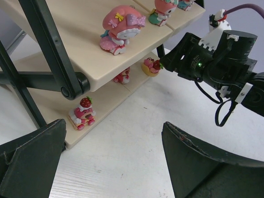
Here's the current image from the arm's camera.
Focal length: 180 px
[request] Sideways distance, fingertips to the strawberry-topped bear located at column 83, row 113, in centimetres? Round it.
[reply] left by 7
[request] fingertips to the strawberry-topped bear located at column 83, row 113, forward component along the approach axis only, in centimetres? Round it.
[reply] 13
